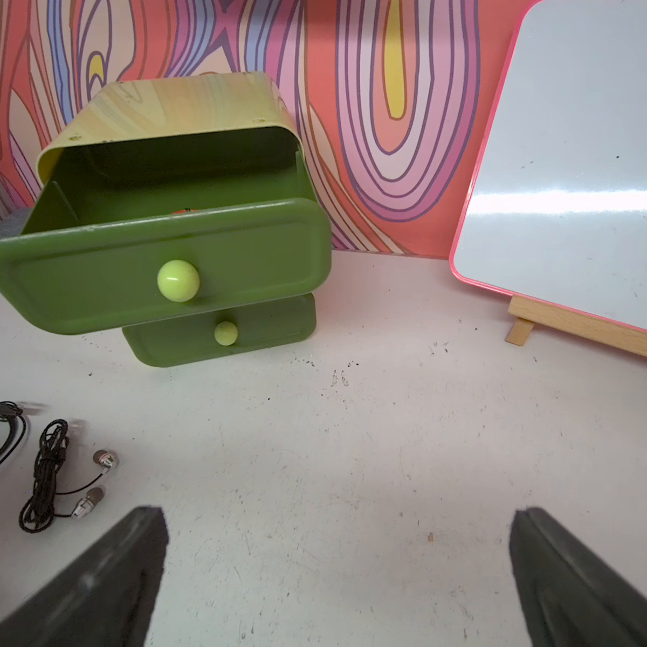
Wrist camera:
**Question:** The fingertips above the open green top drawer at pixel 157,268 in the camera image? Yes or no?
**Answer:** No.

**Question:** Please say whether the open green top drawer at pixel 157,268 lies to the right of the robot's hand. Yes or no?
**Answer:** no

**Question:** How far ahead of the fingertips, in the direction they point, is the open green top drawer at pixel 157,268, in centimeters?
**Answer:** 16.1 cm forward.

